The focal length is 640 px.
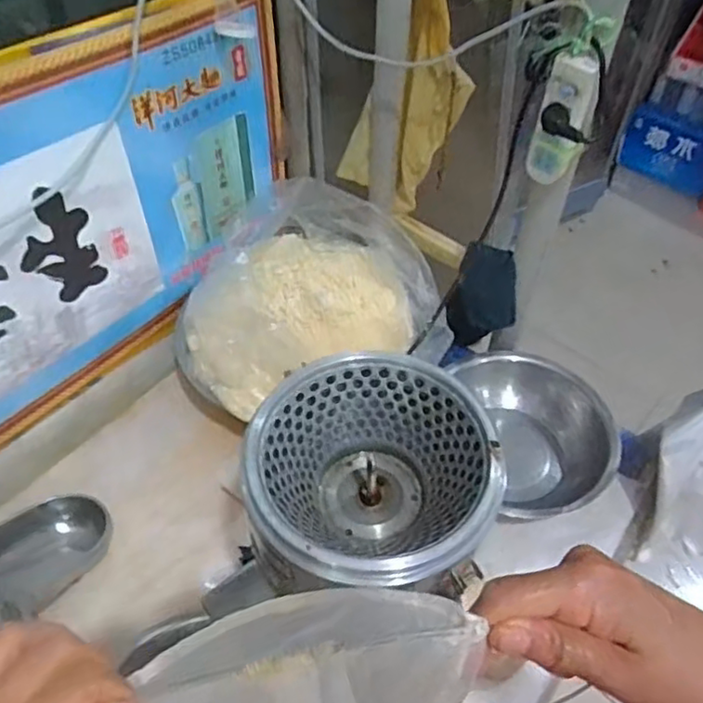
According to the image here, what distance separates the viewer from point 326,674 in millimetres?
266

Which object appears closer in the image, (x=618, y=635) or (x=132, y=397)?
(x=618, y=635)

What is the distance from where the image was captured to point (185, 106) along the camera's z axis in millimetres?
977

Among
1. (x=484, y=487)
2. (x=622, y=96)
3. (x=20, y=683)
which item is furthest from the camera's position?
(x=622, y=96)

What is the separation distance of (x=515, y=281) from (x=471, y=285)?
0.240 feet

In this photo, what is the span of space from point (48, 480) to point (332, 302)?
1.793 feet

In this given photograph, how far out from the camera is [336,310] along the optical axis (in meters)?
1.027

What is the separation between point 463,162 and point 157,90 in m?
0.792

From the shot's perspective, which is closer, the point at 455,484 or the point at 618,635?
the point at 618,635

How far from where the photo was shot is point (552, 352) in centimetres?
205.8

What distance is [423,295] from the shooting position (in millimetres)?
1076

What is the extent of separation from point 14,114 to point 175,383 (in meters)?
0.500

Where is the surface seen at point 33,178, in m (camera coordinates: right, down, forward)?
(-0.415, -0.225, 0.851)

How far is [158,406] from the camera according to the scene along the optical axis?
112.8 centimetres

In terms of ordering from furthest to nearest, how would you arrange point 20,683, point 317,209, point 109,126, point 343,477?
point 317,209 > point 109,126 > point 343,477 > point 20,683

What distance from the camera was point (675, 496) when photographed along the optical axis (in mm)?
955

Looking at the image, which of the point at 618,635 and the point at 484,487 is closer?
the point at 618,635

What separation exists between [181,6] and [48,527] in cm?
76.3

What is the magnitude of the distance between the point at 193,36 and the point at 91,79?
0.169 m

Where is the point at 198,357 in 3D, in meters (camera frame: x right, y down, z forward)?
(-0.245, 0.009, 1.035)

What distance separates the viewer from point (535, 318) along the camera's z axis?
2078mm

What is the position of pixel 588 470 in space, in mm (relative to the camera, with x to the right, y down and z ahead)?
(380, 191, 1021)

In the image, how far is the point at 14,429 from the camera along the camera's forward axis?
1.034 metres
